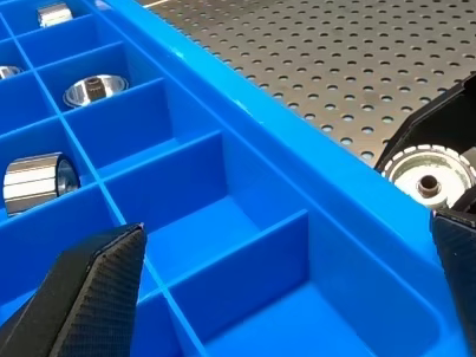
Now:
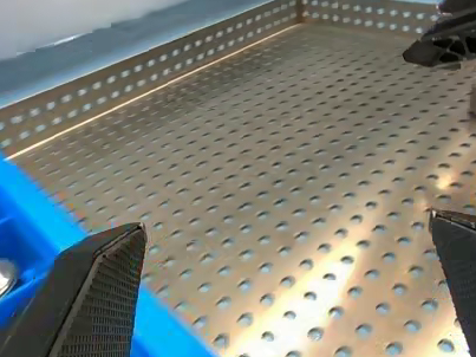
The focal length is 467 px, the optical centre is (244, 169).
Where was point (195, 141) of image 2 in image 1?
[289, 17]
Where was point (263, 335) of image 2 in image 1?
hidden
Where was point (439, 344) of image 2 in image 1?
out of view
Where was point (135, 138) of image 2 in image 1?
[231, 11]
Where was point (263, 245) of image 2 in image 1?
[347, 102]
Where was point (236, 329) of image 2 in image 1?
hidden
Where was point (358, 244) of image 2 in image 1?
hidden
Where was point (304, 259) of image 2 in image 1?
[385, 117]
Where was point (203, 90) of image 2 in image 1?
out of view
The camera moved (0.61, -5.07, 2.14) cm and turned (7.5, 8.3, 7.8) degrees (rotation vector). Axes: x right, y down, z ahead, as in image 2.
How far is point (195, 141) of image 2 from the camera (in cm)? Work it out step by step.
Match in image 1: (289, 17)
Lens distortion: small
Without the rotation = (289, 17) rotated by (-7.5, -8.3, -7.8) degrees = (205, 82)
Parallax in y = 82 − 141 = -59 px
Pixels from centre = 82 − 169 = -87 px
Depth = (focal length × move down − pixels from centre × move ahead) / parallax = (467 × (-5.07) − (-87) × 2.14) / (-59) = (-2367.69 − (-186.18)) / (-59) = -2181.51 / (-59) = 37.0 cm
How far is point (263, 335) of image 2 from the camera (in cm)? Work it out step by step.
Match in image 1: hidden, so can't triangulate
Estimated depth ≈ 21.4 cm
